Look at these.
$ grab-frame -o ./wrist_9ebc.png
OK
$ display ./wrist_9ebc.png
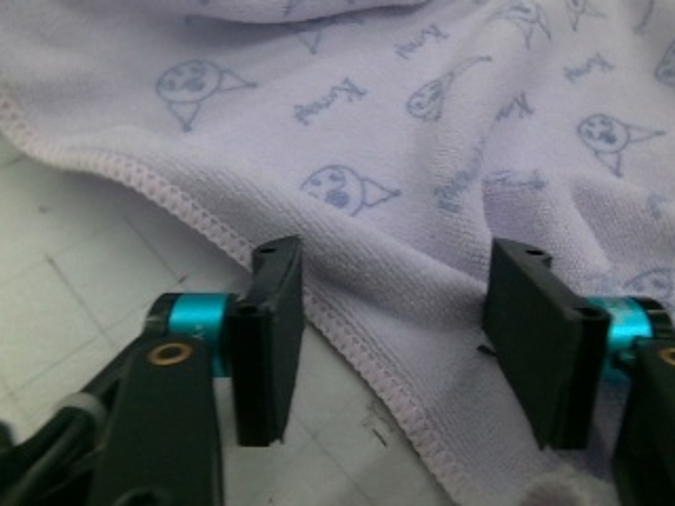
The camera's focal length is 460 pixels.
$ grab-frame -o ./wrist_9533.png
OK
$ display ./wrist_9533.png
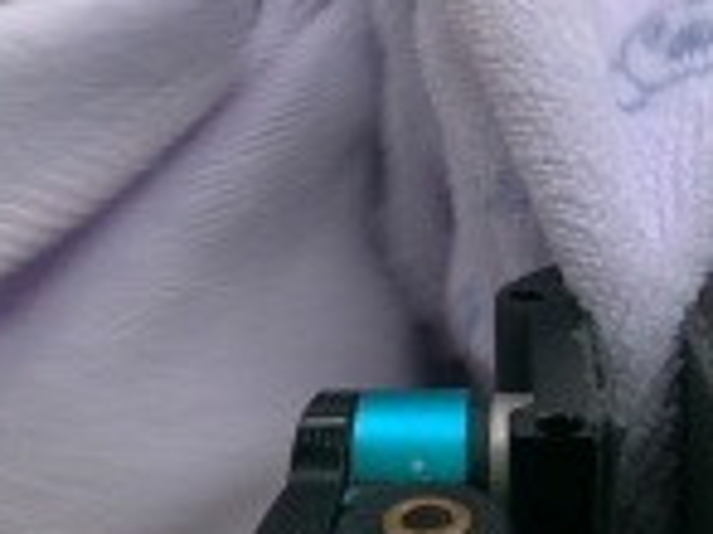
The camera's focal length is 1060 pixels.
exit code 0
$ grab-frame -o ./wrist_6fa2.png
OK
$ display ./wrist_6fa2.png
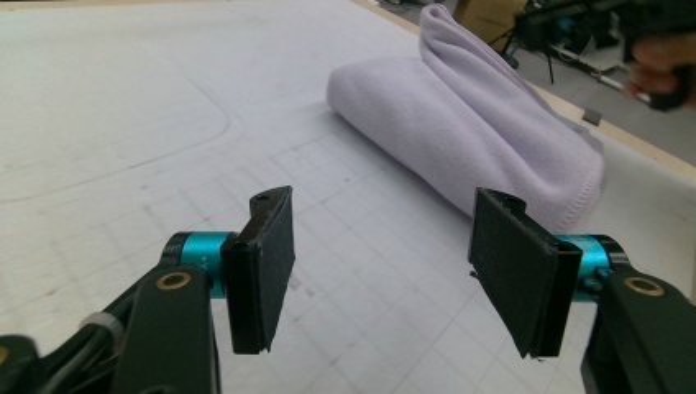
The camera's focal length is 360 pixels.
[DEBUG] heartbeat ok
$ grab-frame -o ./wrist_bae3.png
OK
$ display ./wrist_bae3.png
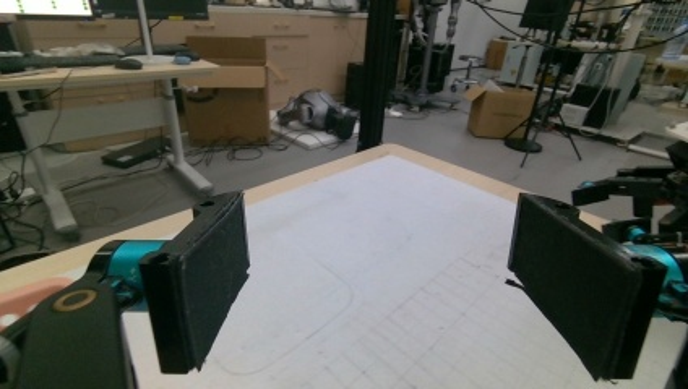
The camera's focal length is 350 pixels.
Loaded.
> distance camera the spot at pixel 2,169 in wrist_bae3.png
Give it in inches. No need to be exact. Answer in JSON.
{"answer_in": 67}
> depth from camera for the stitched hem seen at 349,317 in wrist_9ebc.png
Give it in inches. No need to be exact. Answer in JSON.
{"answer_in": 4}
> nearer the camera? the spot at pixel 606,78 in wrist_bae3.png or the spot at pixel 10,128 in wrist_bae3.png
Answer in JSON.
{"answer": "spot at pixel 10,128 in wrist_bae3.png"}
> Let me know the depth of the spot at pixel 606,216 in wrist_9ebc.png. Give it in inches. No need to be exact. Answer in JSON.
{"answer_in": 5}
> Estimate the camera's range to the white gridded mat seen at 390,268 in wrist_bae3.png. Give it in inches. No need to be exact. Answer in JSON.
{"answer_in": 16}
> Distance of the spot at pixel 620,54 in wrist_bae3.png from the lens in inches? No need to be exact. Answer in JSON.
{"answer_in": 115}
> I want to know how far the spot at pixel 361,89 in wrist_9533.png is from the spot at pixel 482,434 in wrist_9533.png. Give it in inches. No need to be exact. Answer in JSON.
{"answer_in": 3}
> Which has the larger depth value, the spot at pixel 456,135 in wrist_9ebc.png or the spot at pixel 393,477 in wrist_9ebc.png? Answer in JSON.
{"answer": "spot at pixel 456,135 in wrist_9ebc.png"}
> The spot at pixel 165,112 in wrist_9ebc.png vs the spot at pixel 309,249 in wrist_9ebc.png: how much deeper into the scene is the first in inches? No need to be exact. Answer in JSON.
{"answer_in": 1}
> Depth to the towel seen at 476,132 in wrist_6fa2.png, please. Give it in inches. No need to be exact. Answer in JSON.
{"answer_in": 9}
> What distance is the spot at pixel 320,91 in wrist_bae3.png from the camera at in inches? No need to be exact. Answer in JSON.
{"answer_in": 106}
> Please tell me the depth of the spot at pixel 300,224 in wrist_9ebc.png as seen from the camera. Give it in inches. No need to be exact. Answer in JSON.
{"answer_in": 4}
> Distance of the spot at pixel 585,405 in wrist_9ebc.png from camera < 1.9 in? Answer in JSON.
{"answer": false}
